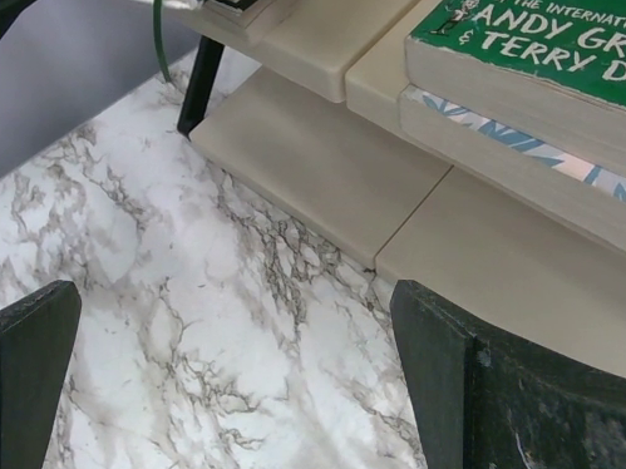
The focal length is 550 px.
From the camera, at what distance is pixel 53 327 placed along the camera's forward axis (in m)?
0.123

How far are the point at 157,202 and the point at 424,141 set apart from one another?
36.8 centimetres

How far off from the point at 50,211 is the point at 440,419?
21.25 inches

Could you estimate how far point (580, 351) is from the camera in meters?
0.381

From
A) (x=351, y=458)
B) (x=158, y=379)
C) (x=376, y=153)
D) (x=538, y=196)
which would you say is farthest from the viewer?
(x=376, y=153)

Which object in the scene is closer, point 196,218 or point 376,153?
point 376,153

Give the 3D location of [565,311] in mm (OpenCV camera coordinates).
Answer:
(173, 53, 395)

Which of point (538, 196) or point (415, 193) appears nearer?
point (538, 196)

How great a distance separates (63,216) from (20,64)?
0.179m

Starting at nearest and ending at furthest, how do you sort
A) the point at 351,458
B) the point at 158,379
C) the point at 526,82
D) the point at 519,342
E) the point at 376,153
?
the point at 519,342 → the point at 526,82 → the point at 351,458 → the point at 158,379 → the point at 376,153

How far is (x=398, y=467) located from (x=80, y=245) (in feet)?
1.170

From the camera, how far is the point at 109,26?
0.597 m

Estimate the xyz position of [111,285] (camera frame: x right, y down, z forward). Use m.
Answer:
(-0.191, 0.048, 0.498)

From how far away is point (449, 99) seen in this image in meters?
0.208

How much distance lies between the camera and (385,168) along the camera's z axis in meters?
0.476

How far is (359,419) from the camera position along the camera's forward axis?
0.407 metres

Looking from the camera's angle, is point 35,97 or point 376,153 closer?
point 376,153

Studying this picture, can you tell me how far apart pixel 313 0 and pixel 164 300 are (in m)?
0.299

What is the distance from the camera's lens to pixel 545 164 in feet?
0.623

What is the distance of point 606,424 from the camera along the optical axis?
0.209ft

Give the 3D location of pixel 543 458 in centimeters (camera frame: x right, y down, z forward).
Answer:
(3.1, 3.0, 7.7)

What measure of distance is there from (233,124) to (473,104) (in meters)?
0.361

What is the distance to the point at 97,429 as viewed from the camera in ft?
1.424
